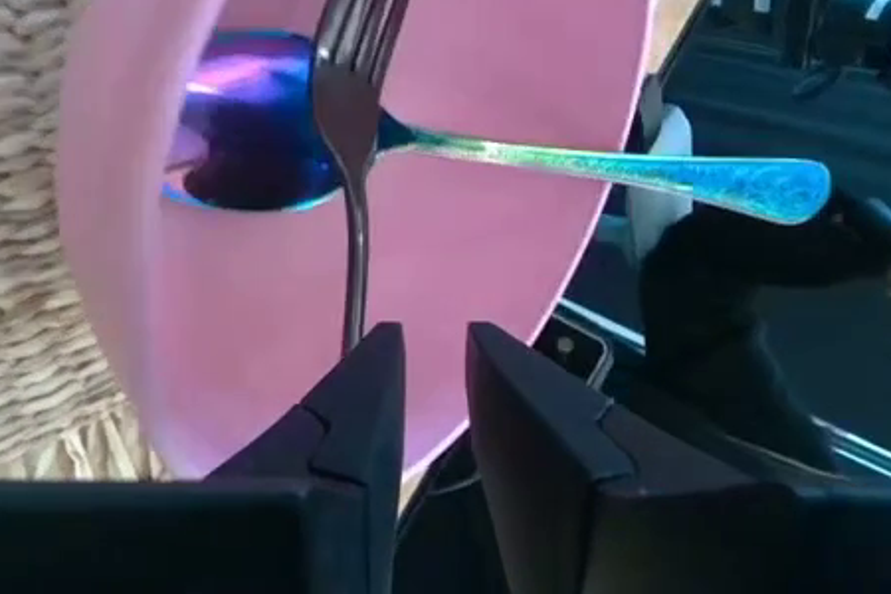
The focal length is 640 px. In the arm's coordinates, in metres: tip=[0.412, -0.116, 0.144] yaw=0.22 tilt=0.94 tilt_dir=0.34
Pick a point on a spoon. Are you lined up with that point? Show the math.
Spoon: at (537, 163)
Going straight down, the gripper lands at: (174, 279)
Gap right in the image ≈ 0.078 m
Gap up in the image ≈ 0.023 m
Image right, in the arm's axes = (cos(yaw), sin(yaw)) = (cos(0.22), sin(0.22)) = (0.976, 0.218)
Image up, in the arm's axes = (-sin(yaw), cos(yaw)) = (-0.218, 0.976)
Move = gap right · image right + gap up · image up = 0.078 · (0.976, 0.218) + 0.023 · (-0.218, 0.976) = (0.071, 0.039) m
Goal = tip + move = (0.412, -0.116) + (0.071, 0.039) = (0.483, -0.077) m
Distance to move = √(0.071² + 0.039²) = 0.081 m
Lined up (within 0.02 m)? 0.081 ≥ 0.02, so no
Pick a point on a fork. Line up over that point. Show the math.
Fork: at (361, 117)
Going straight down, the gripper lands at: (174, 279)
Gap right in the image ≈ 0.036 m
Gap up in the image ≈ 0.036 m
Image right, in the arm's axes = (cos(yaw), sin(yaw)) = (cos(0.22), sin(0.22)) = (0.976, 0.218)
Image up, in the arm's axes = (-sin(yaw), cos(yaw)) = (-0.218, 0.976)
Move = gap right · image right + gap up · image up = 0.036 · (0.976, 0.218) + 0.036 · (-0.218, 0.976) = (0.027, 0.043) m
Goal = tip + move = (0.412, -0.116) + (0.027, 0.043) = (0.439, -0.073) m
Distance to move = √(0.027² + 0.043²) = 0.051 m
Lined up already (within 0.02 m)? 0.051 ≥ 0.02, so no
